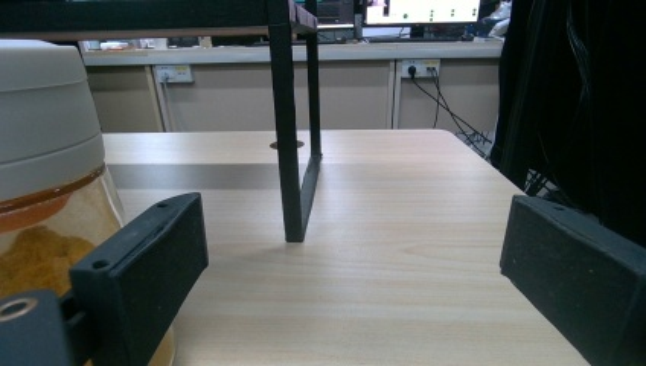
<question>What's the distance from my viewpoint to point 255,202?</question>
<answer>34.9 centimetres</answer>
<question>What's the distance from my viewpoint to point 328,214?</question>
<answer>31.9 centimetres</answer>
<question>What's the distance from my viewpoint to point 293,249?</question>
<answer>26.3 centimetres</answer>
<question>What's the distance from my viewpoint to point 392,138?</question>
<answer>57.0 centimetres</answer>
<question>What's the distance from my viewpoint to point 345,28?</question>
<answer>168.9 centimetres</answer>
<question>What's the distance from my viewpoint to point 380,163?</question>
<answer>44.9 centimetres</answer>
